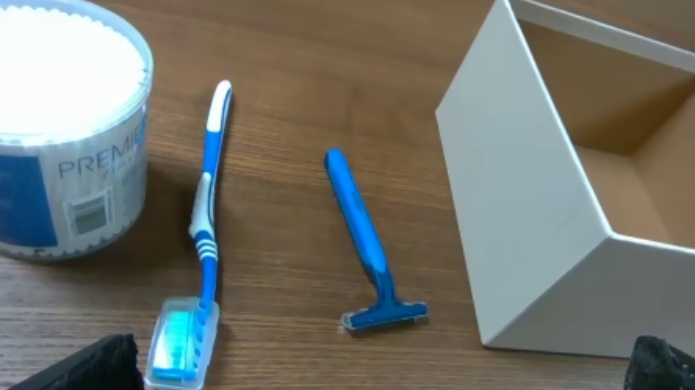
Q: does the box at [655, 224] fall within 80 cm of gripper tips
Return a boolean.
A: true
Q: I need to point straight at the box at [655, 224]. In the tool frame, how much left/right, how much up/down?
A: 20.6 cm to the right, 12.7 cm down
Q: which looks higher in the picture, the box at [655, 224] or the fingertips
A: the box at [655, 224]
